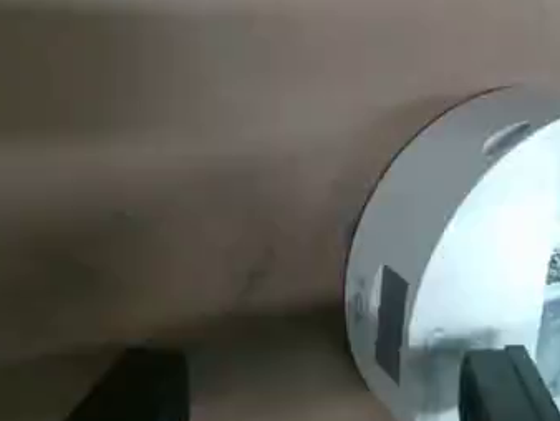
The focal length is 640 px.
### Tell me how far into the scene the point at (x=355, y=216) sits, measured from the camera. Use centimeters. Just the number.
18.1

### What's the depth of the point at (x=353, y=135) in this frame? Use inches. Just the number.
6.8

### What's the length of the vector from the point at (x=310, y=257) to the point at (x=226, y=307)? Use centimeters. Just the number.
2.6

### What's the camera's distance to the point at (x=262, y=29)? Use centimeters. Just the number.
15.7

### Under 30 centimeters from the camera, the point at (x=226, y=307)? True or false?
True

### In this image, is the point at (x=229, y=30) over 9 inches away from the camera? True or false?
False

